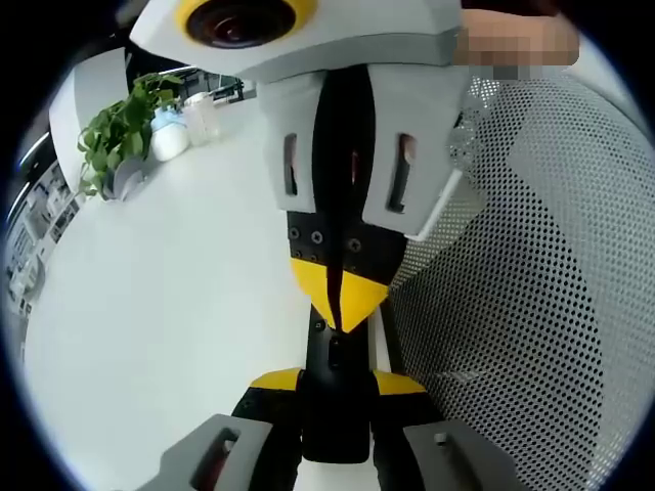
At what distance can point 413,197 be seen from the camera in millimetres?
68

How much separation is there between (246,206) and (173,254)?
0.339 feet

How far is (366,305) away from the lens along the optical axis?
10.6cm

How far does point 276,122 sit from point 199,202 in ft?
0.815

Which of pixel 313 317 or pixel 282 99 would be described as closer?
pixel 282 99

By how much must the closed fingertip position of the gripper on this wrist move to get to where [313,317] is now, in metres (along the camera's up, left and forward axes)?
(0.016, 0.012, 0.005)

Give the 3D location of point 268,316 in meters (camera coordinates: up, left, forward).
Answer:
(-0.041, 0.051, 0.150)

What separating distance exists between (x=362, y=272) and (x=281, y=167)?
0.187ft

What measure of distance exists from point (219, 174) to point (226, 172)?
13 mm

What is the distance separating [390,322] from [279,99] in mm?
145

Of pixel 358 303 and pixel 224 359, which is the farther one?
pixel 224 359

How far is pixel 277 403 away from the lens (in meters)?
0.072

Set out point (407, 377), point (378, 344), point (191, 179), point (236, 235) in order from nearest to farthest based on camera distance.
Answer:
point (407, 377) < point (378, 344) < point (236, 235) < point (191, 179)

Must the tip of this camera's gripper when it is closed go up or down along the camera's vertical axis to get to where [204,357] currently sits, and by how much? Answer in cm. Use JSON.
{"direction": "down", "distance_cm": 2.2}

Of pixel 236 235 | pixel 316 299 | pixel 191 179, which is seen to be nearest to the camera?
pixel 316 299

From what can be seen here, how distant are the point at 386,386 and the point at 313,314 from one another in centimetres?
6.4

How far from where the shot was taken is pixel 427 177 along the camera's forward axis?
61 millimetres

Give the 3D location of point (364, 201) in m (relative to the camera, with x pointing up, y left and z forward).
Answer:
(0.022, -0.010, 0.079)

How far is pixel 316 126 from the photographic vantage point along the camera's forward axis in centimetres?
6.6

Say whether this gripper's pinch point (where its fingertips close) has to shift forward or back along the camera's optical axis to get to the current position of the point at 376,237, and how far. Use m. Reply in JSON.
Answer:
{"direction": "back", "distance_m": 0.037}

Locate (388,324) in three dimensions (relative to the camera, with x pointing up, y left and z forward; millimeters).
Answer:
(-45, -35, 144)

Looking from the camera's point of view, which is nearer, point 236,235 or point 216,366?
point 216,366

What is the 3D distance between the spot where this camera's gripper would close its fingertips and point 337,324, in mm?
19

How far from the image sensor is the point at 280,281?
0.555ft

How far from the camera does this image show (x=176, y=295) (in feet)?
0.520

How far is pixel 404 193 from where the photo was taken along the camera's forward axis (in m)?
0.069

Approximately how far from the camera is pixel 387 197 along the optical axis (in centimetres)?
7.2
